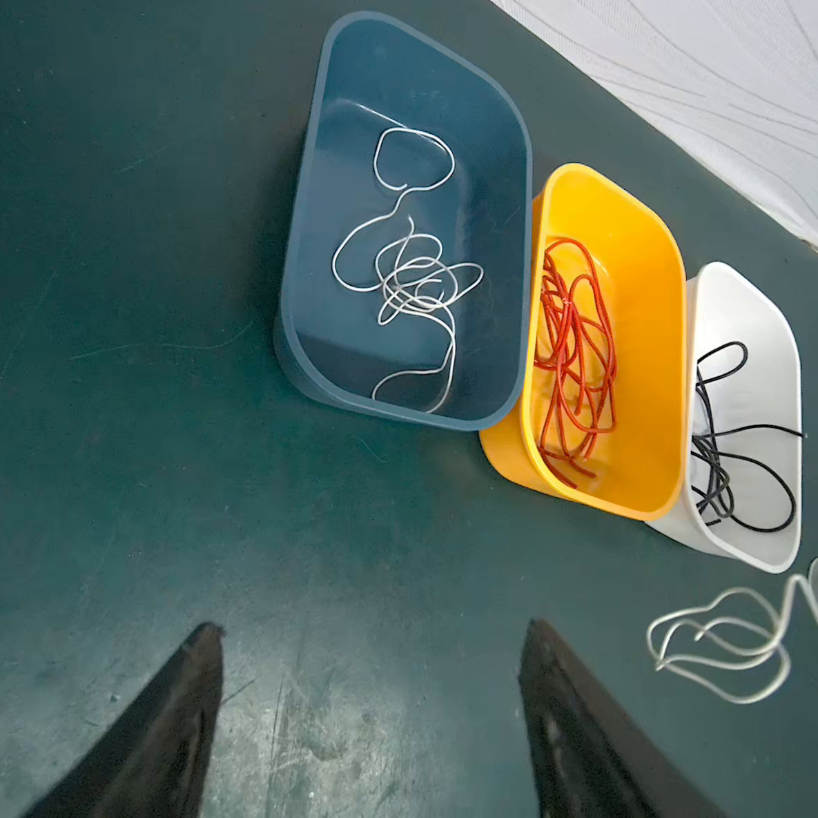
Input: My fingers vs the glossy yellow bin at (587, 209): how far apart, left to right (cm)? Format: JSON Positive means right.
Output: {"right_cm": 18.3}
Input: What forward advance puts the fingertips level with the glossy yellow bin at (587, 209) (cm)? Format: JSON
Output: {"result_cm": 35.2}
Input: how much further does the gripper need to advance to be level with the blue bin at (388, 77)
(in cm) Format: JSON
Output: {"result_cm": 32.6}
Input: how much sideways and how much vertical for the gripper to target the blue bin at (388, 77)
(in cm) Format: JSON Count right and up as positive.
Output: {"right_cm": 1.3, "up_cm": 12.6}
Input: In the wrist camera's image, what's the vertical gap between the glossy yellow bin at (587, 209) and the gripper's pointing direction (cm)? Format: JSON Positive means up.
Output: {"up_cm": 4.0}
